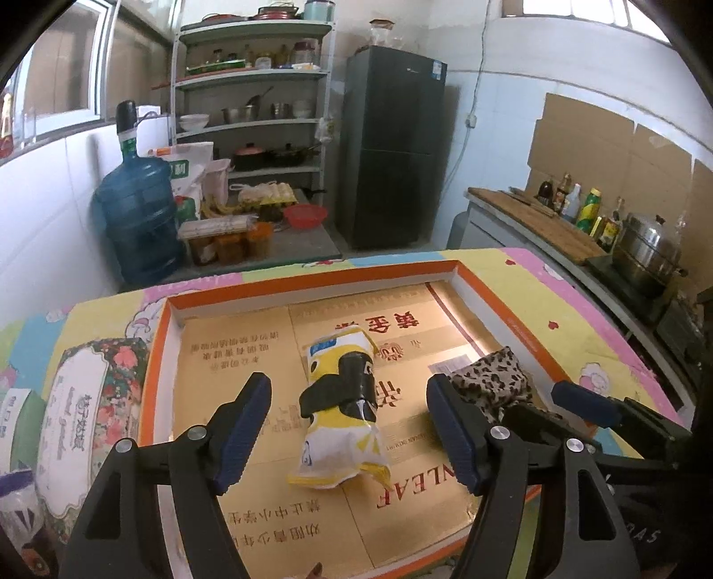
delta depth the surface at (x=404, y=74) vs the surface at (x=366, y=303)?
Just about 98.2 cm.
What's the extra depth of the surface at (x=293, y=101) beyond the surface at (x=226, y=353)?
138.7 cm more distance.
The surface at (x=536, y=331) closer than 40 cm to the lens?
Yep
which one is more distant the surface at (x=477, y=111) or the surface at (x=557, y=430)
The surface at (x=477, y=111) is further away.
